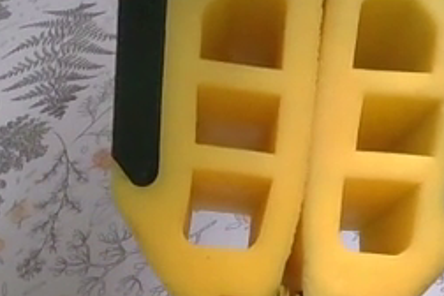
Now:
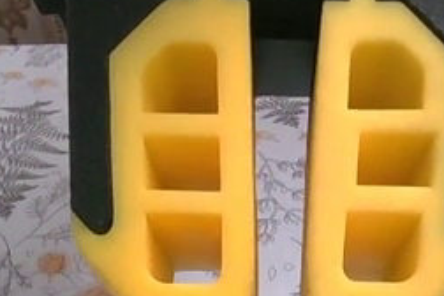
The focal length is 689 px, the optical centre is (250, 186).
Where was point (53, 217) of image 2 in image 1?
[104, 115]
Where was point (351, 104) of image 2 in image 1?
moved
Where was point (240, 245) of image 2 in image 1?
moved
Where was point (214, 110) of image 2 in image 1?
moved
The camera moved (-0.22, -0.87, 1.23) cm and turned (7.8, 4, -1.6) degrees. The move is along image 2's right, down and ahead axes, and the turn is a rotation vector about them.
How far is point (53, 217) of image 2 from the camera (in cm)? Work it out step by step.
Match in image 1: (104, 115)
Lens distortion: small
Without the rotation = (104, 115) rotated by (-7.8, -4, 1.6) degrees = (55, 204)
Shift in y = 204 − 217 = -13 px
Pixels from centre = 204 − 186 = 18 px
Depth = (focal length × move down − pixels from centre × move ahead) ÷ shift = (689 × (-0.87) − 18 × 1.23) ÷ (-13) = (-599.43 − 22.14) ÷ (-13) = -621.57 ÷ (-13) = 47.8 cm
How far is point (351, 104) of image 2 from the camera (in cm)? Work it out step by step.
Match in image 1: it moved, so can't triangulate
Depth by eye ≈ 10.5 cm
